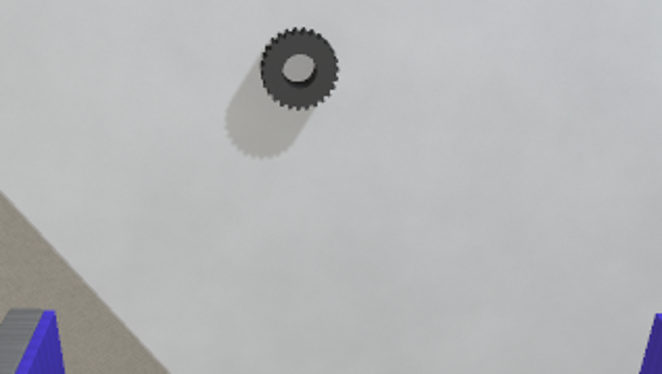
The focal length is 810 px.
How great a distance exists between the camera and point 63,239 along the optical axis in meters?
0.34

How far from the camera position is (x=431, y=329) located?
37.3cm

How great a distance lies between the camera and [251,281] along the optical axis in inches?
14.10

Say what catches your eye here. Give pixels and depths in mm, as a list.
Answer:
- gear (312,82): 320 mm

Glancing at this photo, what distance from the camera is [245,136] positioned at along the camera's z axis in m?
0.34

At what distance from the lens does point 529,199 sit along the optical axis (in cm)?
35.9

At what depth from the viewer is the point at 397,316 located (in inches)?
14.55

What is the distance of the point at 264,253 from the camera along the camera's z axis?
0.35 metres
